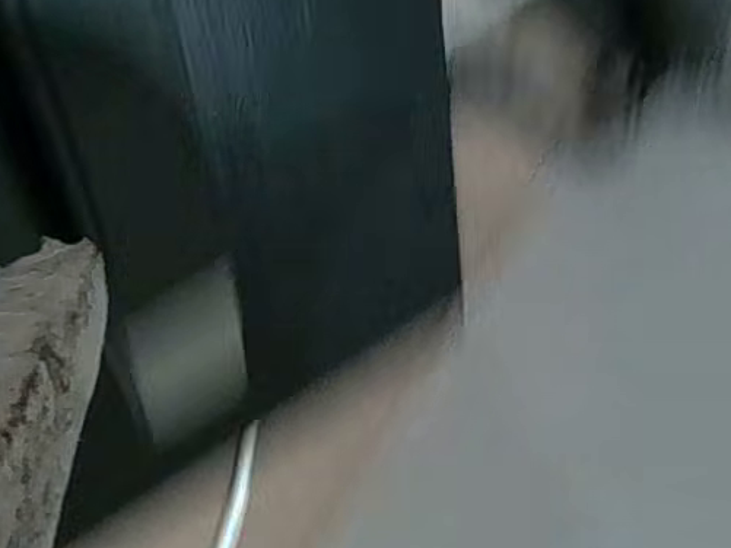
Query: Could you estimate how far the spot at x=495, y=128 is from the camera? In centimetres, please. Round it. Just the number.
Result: 46
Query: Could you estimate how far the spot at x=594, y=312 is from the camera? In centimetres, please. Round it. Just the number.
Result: 47
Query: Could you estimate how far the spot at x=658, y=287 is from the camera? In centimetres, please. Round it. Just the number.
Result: 45
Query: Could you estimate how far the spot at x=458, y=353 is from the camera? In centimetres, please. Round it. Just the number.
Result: 51
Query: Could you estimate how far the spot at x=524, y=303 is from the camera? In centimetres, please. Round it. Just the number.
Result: 50
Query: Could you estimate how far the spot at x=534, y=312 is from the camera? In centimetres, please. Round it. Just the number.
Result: 49
